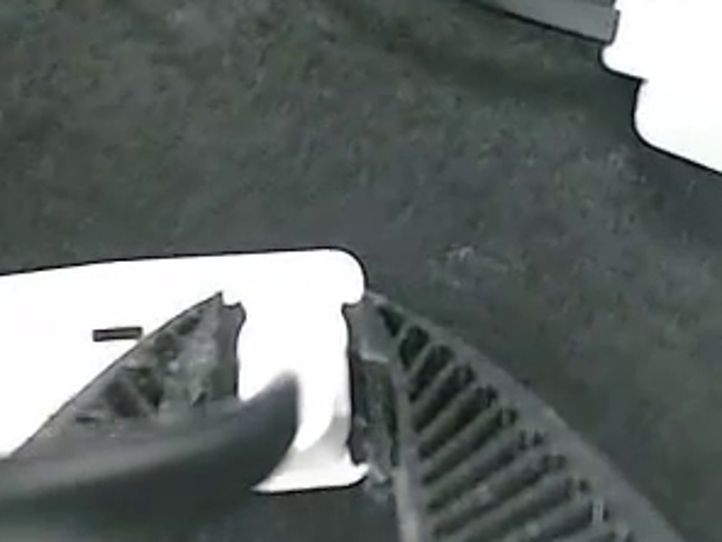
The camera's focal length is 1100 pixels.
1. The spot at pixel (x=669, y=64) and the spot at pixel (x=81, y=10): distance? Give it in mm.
82
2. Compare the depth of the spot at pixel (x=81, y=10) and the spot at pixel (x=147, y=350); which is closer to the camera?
spot at pixel (x=147, y=350)
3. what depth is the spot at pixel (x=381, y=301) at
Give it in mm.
134
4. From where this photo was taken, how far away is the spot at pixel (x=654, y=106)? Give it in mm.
148
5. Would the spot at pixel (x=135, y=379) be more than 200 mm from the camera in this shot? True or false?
false
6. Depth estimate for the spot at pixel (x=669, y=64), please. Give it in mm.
145
